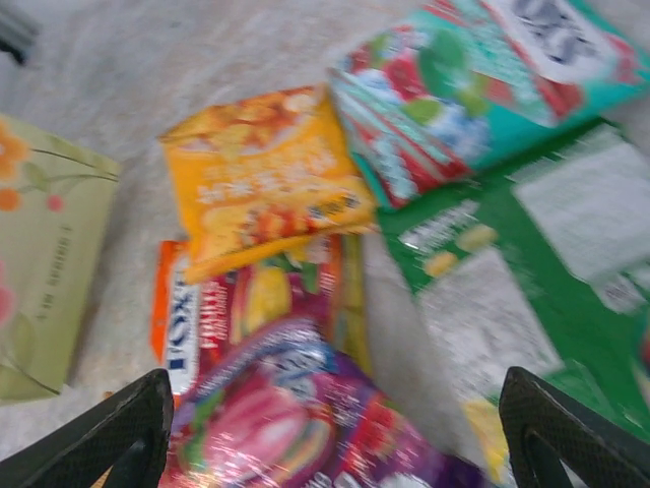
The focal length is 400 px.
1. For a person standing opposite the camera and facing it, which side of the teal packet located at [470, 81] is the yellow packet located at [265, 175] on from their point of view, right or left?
Right.
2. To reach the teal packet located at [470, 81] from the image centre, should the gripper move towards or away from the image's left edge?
Away from.
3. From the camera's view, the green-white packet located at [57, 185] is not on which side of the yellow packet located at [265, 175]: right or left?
Right.
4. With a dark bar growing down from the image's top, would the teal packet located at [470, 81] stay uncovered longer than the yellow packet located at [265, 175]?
No.
